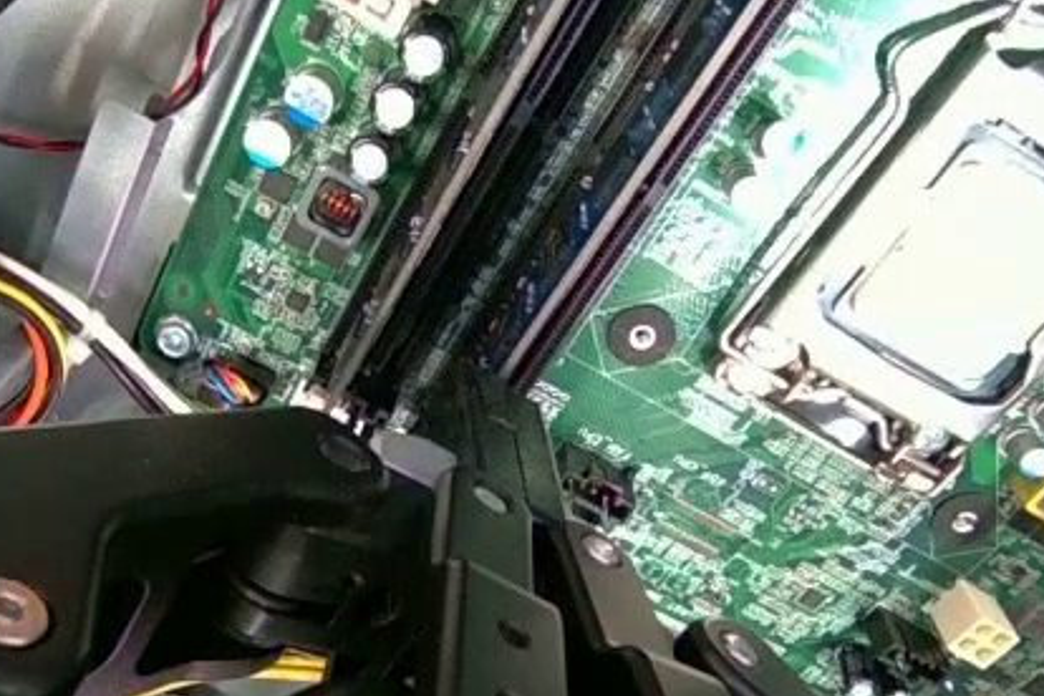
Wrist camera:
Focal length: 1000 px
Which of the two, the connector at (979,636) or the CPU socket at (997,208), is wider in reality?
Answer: CPU socket
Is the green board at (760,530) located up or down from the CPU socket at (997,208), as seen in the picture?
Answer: down
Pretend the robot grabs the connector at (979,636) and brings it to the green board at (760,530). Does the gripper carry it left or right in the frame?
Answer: left
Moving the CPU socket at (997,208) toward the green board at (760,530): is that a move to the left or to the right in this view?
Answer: left
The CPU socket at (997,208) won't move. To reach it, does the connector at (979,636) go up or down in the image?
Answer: up
